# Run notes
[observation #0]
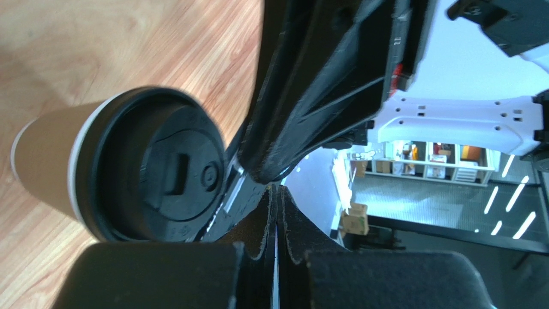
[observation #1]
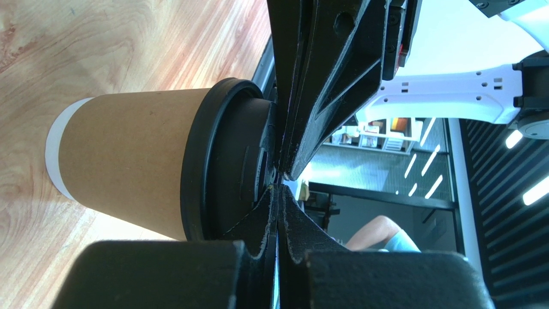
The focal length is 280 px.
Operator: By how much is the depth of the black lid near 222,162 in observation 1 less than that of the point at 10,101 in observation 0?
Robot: 5.3 cm
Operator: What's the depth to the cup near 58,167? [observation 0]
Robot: 13.1 cm
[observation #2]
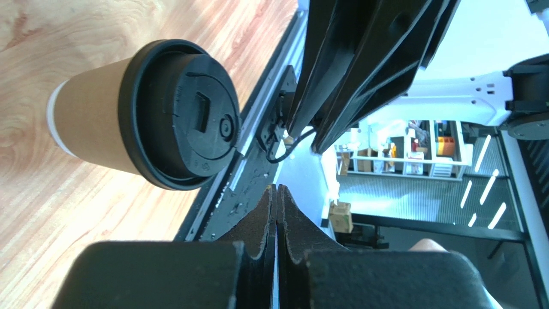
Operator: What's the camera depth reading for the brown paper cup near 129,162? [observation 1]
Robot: 11.6 cm
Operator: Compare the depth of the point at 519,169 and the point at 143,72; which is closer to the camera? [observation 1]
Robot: The point at 143,72
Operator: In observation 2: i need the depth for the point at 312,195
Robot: 75.4 cm
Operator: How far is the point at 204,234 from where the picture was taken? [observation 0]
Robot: 32.7 cm
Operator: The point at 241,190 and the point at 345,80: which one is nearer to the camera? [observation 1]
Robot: The point at 241,190
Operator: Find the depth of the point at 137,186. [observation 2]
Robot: 24.2 cm
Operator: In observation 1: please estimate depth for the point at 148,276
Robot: 3.1 cm
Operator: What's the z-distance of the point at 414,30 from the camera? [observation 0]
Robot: 13.3 cm
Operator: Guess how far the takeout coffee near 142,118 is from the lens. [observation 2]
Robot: 13.8 cm
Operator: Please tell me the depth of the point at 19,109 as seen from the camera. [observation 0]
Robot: 16.7 cm
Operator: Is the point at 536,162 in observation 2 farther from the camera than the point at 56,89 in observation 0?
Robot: Yes
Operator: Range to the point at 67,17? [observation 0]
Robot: 18.4 cm
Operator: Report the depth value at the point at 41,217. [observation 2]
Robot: 17.6 cm
